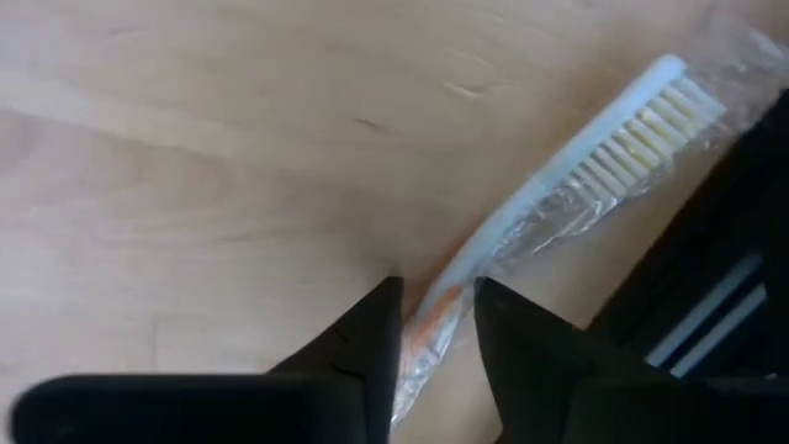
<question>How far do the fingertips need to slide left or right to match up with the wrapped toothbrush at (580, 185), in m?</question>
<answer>right 0.031</answer>
